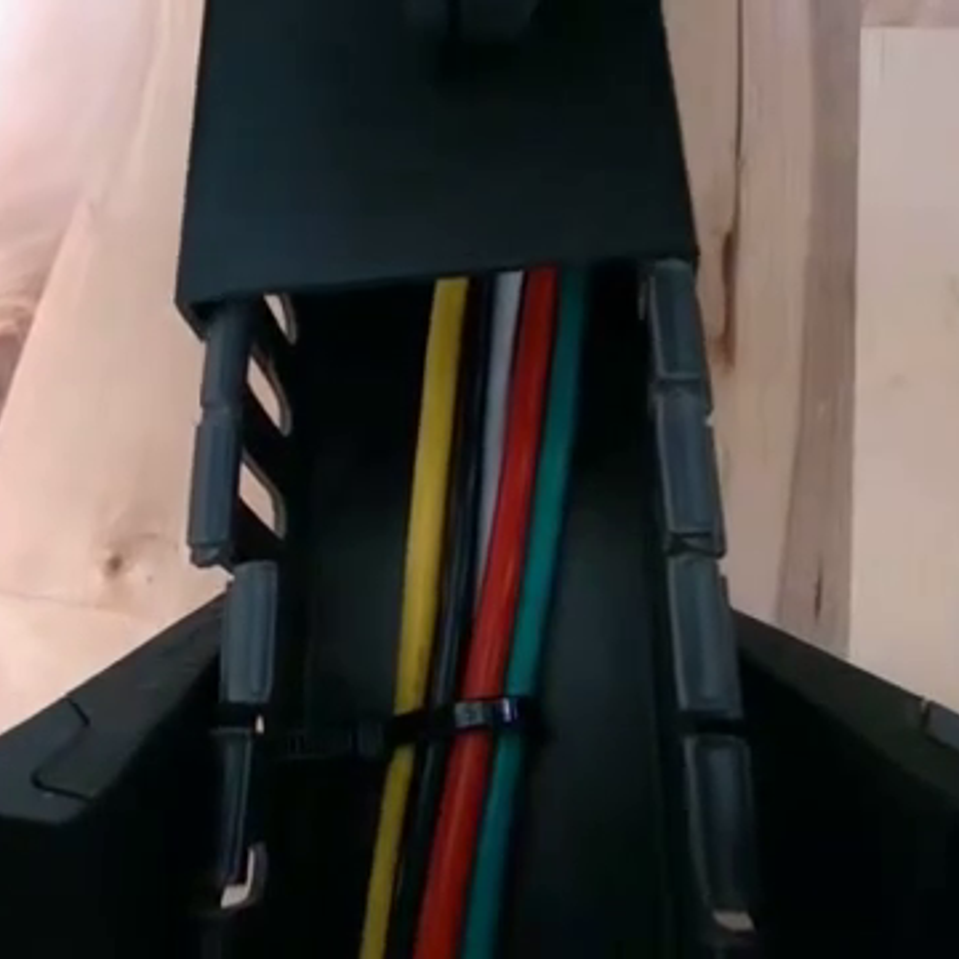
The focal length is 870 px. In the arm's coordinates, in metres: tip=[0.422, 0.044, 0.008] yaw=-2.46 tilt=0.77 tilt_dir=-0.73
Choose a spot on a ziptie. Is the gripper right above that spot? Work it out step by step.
Ziptie: pixel (432, 720)
Spot straight below the gripper: (478, 636)
Offset right in the image ≈ -0.006 m
Offset up in the image ≈ -0.011 m
Image right, in the arm's axes = (cos(yaw), sin(yaw)) = (cos(-2.46), sin(-2.46)) = (-0.777, -0.630)
Image up, in the arm's axes = (-sin(yaw), cos(yaw)) = (0.630, -0.777)
Move = offset right × image right + offset up × image up = -0.006 × (-0.777, -0.630) + (-0.011) × (0.630, -0.777) = (-0.002, 0.012) m
Goal = tip + move = (0.422, 0.044) + (-0.002, 0.012) = (0.420, 0.056) m
Distance to move = √((-0.002)² + 0.012²) = 0.012 m
Lined up (within 0.02 m)? 0.012 < 0.02, so yes
